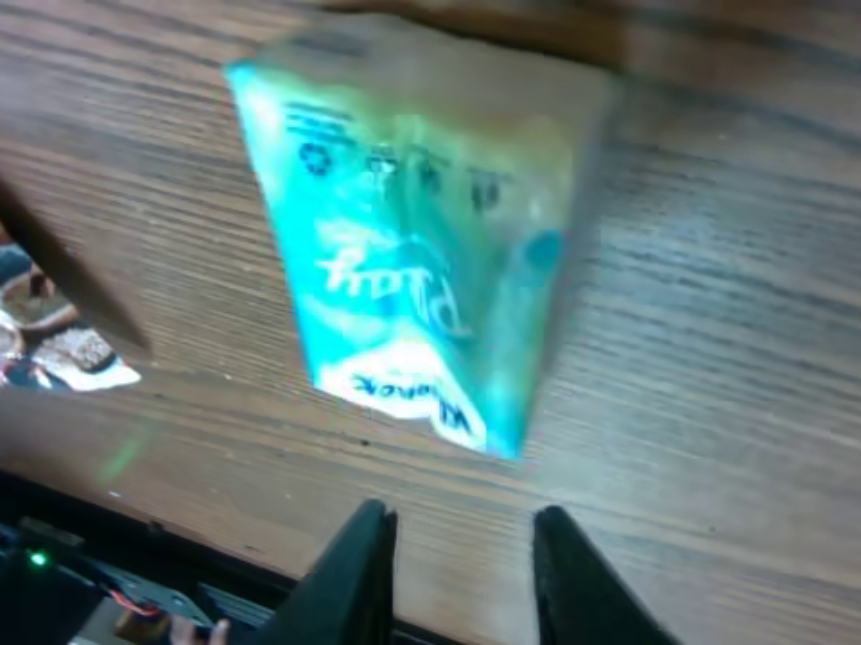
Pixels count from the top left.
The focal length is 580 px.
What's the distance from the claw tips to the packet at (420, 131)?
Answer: ~2.5 in.
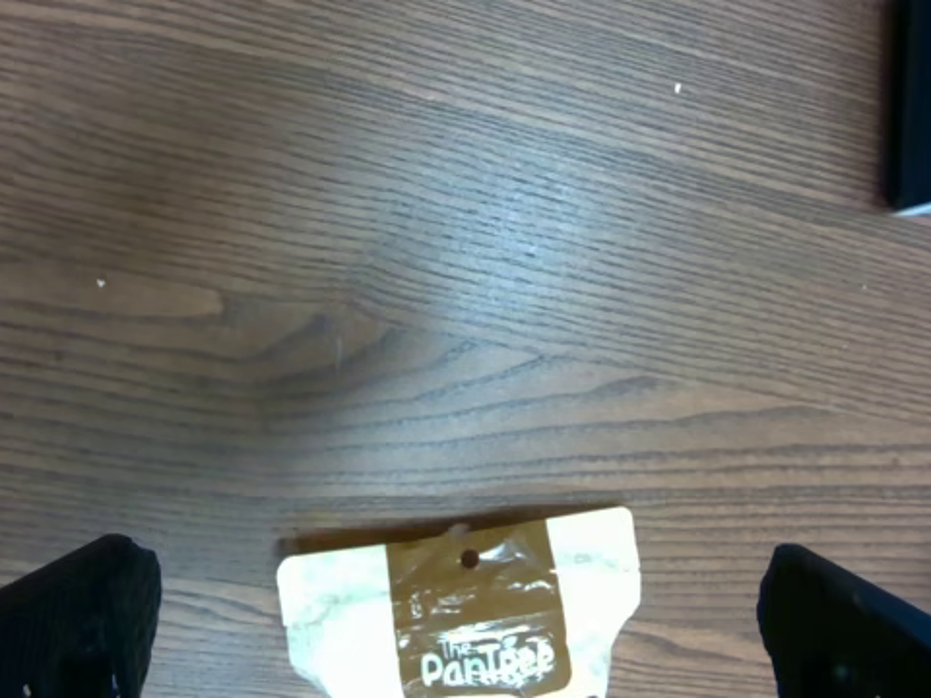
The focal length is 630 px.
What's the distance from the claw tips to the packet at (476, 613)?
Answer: ~7.4 in.
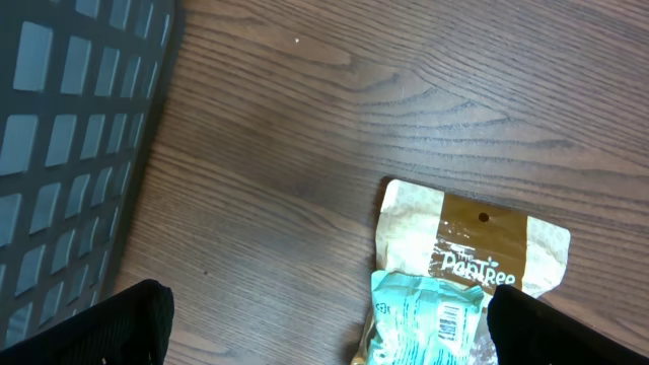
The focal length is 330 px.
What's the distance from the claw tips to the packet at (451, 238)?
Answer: ~6.9 in.
